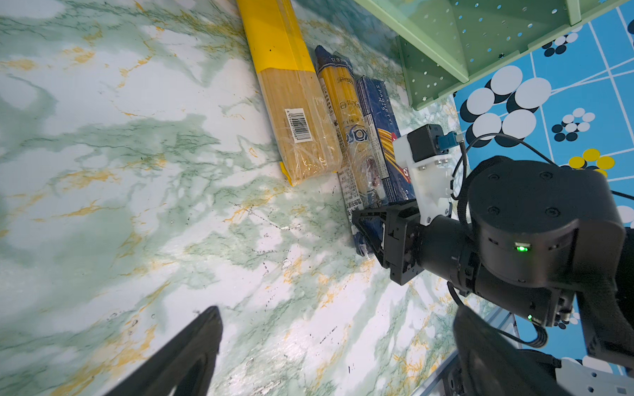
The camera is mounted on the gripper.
How far is the spot at pixel (125, 285) from where the picture was taken (centimetres)?
19.1 cm

How far is the spot at pixel (230, 350) from where the picture was taken (centimetres)?
22.2 cm

How far is the spot at pixel (347, 143) from where the picture was taken (centimetres)?
31.5 cm

How far is the spot at pixel (260, 359) from where the picture was taken (centimetres)?
23.6 cm

How far is the spot at pixel (476, 148) from where the picture was taken (centimetres)?
69.4 cm

How far is the spot at pixel (229, 37) from where the picture was taken (centimetres)?
27.2 cm

please estimate depth for the spot at pixel (420, 390)
Give it in centimetres.
35.7 cm

